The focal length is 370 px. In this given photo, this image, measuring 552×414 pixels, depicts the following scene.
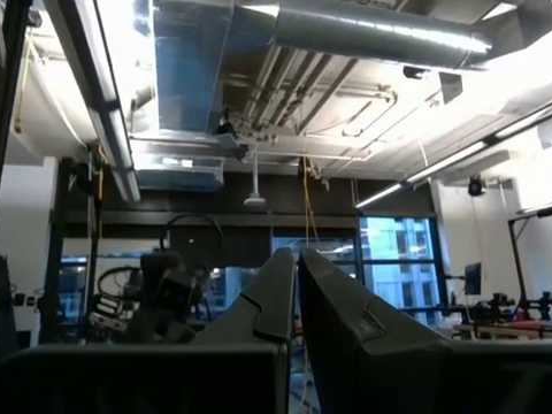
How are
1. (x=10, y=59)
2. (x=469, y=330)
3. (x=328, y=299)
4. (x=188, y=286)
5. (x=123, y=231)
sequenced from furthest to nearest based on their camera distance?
(x=123, y=231) → (x=469, y=330) → (x=10, y=59) → (x=188, y=286) → (x=328, y=299)

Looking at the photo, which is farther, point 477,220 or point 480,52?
point 477,220

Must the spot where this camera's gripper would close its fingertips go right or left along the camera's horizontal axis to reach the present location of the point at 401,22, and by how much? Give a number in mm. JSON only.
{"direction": "right", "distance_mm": 760}

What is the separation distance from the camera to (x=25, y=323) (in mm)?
3348

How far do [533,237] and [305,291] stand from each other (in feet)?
19.77

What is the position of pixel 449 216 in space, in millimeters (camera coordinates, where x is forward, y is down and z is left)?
(5321, 137, -2435)

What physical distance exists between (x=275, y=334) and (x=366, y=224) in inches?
217.48

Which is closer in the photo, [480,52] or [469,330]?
[480,52]

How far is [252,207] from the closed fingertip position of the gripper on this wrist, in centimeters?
511.0

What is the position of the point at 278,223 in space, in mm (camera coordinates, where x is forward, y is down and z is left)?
(5209, 230, -34)

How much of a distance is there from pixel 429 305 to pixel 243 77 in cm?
391.6

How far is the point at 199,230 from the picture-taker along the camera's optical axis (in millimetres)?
5018

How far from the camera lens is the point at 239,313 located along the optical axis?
69mm

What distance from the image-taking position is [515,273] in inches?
197.23

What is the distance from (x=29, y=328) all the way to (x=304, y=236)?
332.3 centimetres

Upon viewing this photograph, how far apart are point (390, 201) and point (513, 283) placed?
1894 millimetres

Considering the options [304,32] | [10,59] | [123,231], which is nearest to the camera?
[10,59]

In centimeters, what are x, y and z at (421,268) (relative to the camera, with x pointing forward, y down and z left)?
(533.7, 86.9, -205.2)

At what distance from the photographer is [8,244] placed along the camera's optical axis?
3.47 metres

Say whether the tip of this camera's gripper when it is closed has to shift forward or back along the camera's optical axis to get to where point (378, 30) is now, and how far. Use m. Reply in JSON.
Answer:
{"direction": "forward", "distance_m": 2.156}

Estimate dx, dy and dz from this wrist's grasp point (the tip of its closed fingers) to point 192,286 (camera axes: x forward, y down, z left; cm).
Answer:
(36.5, 8.3, 11.4)

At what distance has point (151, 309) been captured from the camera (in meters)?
0.46

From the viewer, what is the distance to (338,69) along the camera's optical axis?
3.36 metres

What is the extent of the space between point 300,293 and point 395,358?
0.05 meters

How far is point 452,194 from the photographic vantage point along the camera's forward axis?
541.8 cm

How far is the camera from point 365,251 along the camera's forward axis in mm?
5316
